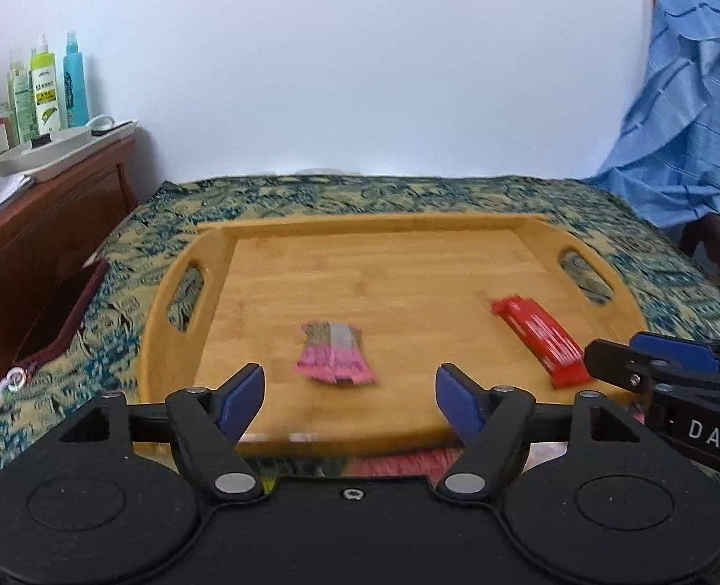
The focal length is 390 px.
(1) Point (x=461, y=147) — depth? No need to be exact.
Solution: The camera is 27 inches from point (x=461, y=147).
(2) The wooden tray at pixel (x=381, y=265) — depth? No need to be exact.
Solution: The camera is 14 inches from the wooden tray at pixel (x=381, y=265).
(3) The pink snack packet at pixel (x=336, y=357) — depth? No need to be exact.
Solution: The camera is 9 inches from the pink snack packet at pixel (x=336, y=357).
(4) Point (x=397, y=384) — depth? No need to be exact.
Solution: The camera is 9 inches from point (x=397, y=384).
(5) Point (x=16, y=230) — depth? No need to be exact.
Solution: The camera is 11 inches from point (x=16, y=230).
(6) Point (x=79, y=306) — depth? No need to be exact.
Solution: The camera is 12 inches from point (x=79, y=306).
